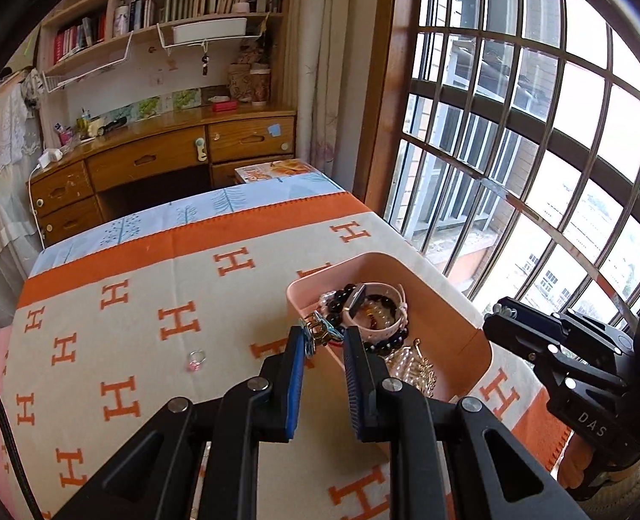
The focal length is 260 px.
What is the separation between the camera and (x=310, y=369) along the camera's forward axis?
222 mm

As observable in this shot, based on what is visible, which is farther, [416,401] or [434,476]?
[416,401]

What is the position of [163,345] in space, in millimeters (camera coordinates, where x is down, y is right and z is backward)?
(86, -160, -221)

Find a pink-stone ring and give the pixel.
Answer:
[197,359]

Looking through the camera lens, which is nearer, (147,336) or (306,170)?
(147,336)

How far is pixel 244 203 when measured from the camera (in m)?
0.436

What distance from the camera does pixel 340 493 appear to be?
0.451 ft

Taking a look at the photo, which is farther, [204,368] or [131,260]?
[131,260]

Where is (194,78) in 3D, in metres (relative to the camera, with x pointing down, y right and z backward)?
(-0.953, -0.645, -1.000)

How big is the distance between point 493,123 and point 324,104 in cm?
61.2

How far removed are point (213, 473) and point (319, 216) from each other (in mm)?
391

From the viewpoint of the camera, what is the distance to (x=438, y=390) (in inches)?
8.03

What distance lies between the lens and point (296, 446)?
0.549ft

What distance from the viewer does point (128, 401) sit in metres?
0.168

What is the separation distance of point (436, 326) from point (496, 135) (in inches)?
20.59

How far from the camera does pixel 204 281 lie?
0.962 ft

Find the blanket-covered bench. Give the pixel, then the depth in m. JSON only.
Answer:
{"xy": [121, 321], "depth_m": 0.233}

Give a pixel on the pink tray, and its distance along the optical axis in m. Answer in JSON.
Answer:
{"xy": [434, 324], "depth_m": 0.249}

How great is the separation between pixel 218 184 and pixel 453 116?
85.5cm

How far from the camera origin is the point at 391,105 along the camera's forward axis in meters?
0.709
